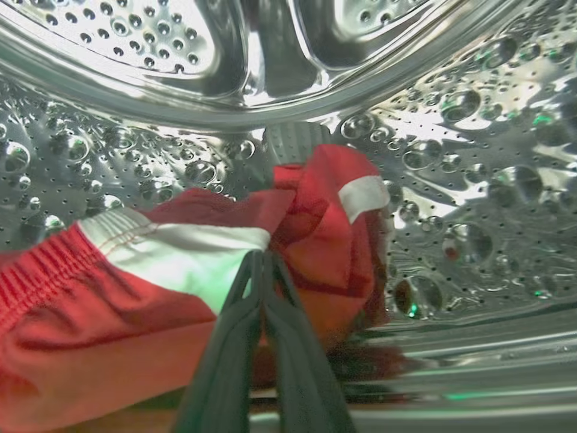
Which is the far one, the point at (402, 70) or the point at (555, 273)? The point at (402, 70).
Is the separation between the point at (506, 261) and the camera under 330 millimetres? Yep.
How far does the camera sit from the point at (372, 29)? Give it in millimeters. About 251 millimetres.
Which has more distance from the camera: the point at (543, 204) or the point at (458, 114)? The point at (458, 114).
